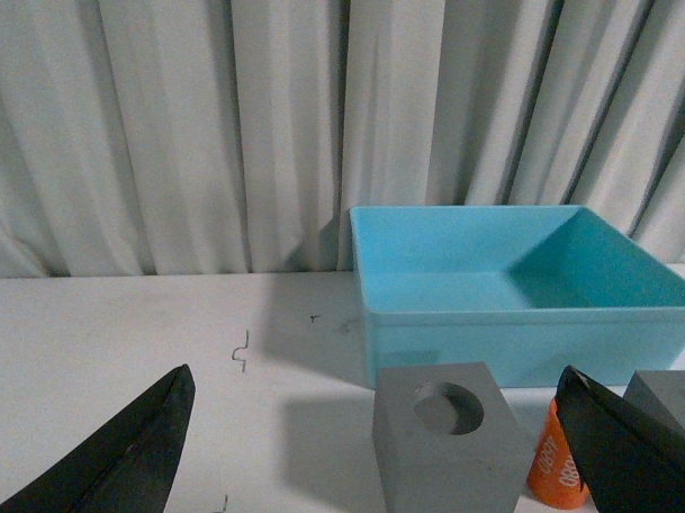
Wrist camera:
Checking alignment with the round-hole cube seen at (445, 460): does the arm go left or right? right
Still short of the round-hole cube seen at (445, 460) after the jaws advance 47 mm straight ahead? yes
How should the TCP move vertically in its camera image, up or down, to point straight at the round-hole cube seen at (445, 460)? down
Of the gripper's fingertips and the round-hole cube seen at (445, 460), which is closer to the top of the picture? the gripper's fingertips
